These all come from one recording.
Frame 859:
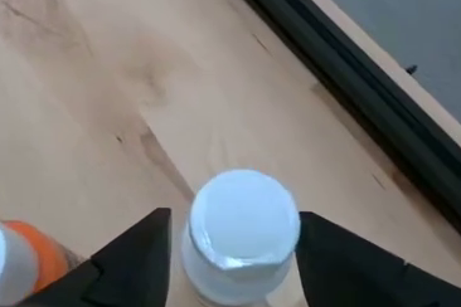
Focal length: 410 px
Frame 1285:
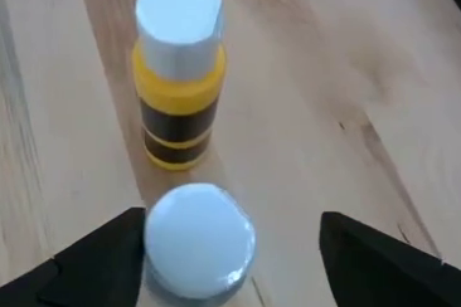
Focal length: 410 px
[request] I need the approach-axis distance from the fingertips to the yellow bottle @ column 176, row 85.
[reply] around 1.6 inches
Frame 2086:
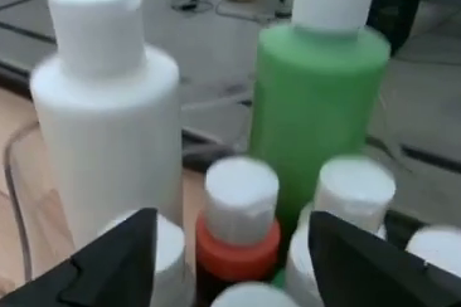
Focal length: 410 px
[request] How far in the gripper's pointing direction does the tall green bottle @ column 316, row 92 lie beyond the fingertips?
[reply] around 1.9 inches
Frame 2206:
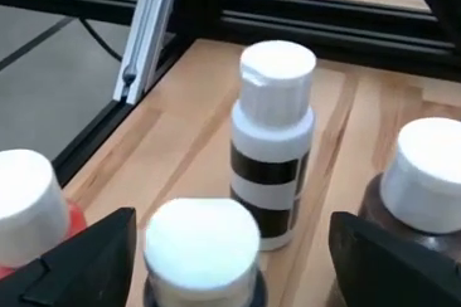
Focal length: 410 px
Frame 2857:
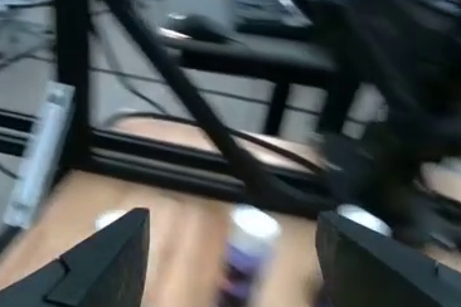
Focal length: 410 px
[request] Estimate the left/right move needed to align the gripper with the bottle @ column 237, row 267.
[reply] 0.7 inches to the right
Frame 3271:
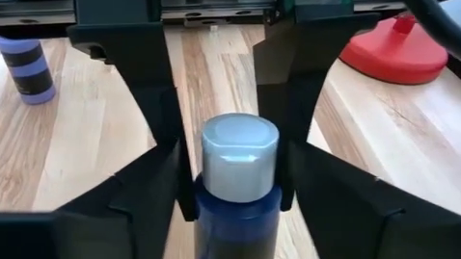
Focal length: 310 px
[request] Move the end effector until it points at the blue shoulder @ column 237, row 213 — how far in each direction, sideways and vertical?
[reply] 0.0 inches to the right / 0.8 inches down
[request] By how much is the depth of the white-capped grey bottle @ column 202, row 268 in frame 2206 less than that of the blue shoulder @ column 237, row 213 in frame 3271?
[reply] 0.9 inches
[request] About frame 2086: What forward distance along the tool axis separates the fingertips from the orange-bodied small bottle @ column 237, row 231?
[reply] around 1.3 inches
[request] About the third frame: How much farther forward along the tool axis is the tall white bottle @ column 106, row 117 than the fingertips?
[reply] around 0.8 inches
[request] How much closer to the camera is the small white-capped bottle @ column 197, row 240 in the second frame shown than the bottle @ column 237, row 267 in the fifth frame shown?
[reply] 8.1 inches
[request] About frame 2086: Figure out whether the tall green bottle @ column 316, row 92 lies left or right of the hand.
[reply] right
